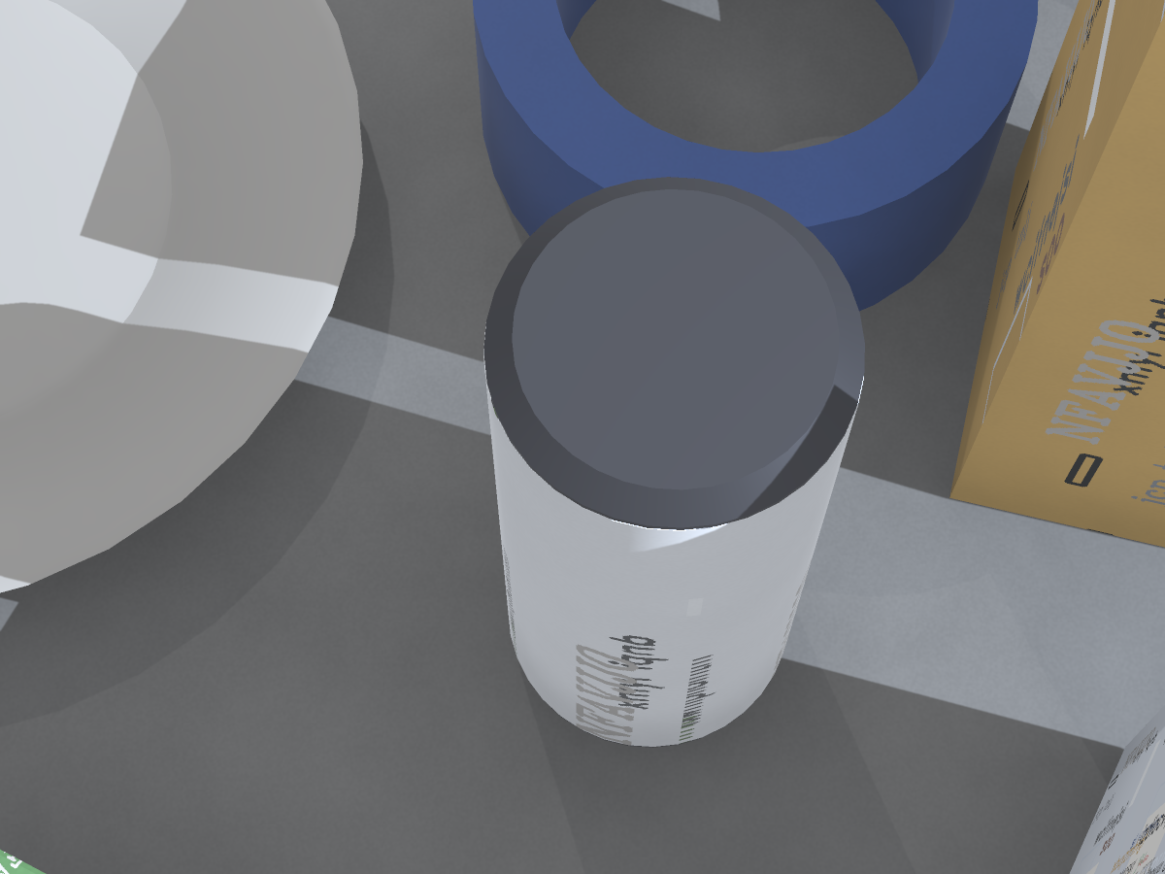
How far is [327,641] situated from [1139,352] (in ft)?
0.534

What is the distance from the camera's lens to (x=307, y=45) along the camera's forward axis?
472 millimetres

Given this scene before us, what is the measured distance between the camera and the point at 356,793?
1.420 ft

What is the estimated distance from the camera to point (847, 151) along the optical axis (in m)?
0.427

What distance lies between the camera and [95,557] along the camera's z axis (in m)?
0.449

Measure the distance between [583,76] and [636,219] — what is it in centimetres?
11.3

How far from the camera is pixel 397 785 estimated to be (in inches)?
17.07

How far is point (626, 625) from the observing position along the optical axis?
360 millimetres

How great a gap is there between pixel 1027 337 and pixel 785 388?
7.7 centimetres

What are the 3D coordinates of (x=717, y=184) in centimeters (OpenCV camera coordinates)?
(1.9, -3.6, 33.3)

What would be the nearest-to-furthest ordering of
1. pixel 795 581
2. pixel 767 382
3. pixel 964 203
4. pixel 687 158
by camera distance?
pixel 767 382, pixel 795 581, pixel 687 158, pixel 964 203

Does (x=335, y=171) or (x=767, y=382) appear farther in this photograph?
(x=335, y=171)

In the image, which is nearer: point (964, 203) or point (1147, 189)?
point (1147, 189)

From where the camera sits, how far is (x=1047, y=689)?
0.440 meters

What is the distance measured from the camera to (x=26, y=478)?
1.454ft

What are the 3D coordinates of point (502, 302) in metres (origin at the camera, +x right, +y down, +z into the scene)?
(-0.011, -0.019, 0.324)

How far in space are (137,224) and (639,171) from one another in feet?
0.360
